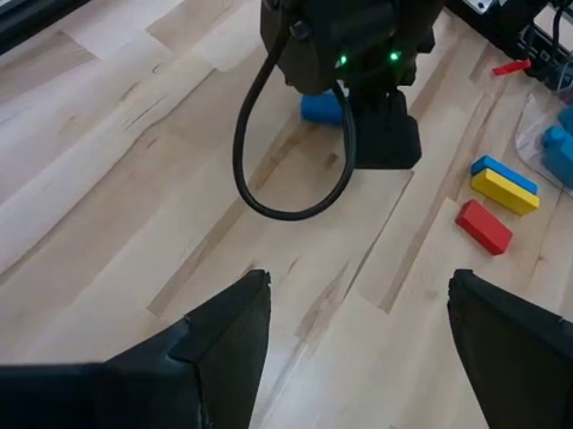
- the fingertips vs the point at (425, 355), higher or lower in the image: higher
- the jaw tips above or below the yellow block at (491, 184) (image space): below
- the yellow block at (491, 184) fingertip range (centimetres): 37.3
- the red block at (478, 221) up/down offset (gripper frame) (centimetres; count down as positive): 9.0
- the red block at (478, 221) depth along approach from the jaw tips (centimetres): 29.5
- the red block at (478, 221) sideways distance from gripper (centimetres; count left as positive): -15.3
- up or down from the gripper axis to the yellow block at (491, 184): down
